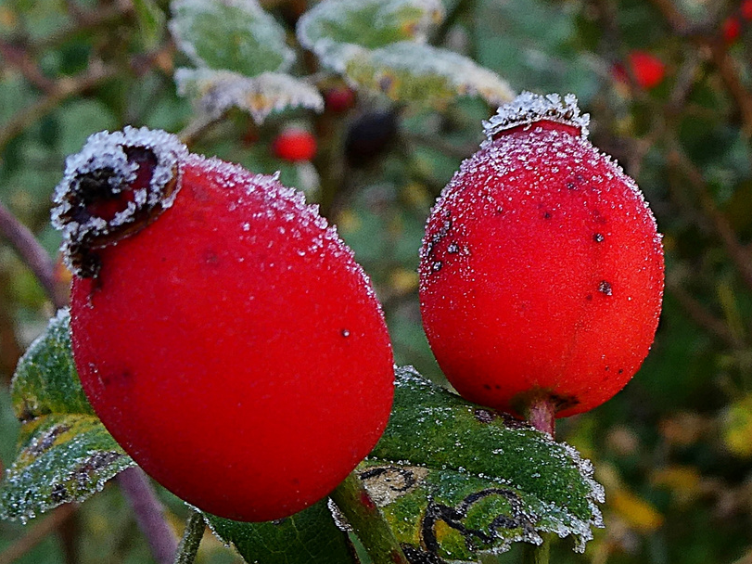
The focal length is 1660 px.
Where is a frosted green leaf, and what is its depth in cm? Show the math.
Location: (471, 479)
Opposite edges: (373, 452), (600, 516)
Apparent size = sqrt((600 - 373)**2 + (516 - 452)**2) = 236 px
True size ~ 1.5 cm
Distance from the camera = focal length * true size / apparent size = 1660 * 1.5 / 236 = 10.6 cm
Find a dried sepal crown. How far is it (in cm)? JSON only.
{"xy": [113, 191], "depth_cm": 9.0}
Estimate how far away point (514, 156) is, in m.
0.113
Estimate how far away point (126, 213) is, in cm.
9.0
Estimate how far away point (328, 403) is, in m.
0.097
